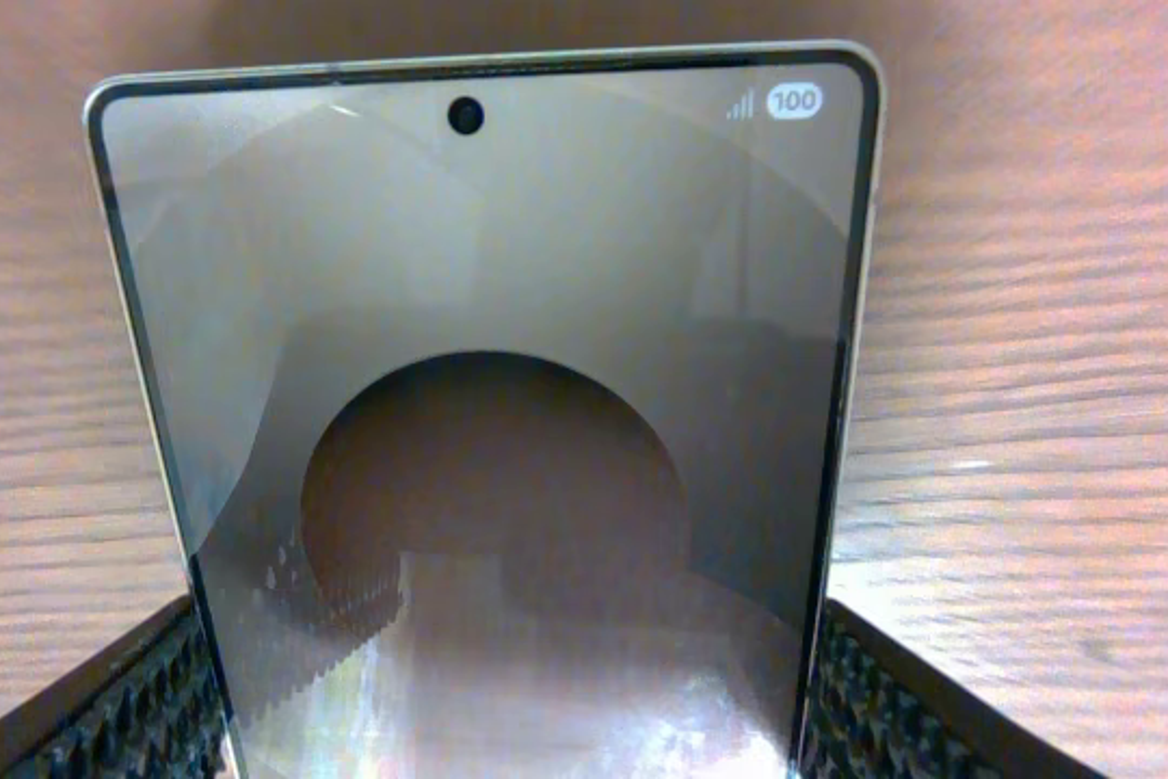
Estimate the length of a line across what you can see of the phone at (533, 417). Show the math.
True size ≈ 8.1 cm
Endpoints: (154, 431), (846, 406)
Size in pixels = √((846 − 154)² + (431 − 406)²) = 692 px
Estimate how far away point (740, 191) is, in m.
0.071
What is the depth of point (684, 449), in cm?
8.2
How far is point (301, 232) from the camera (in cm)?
7.4
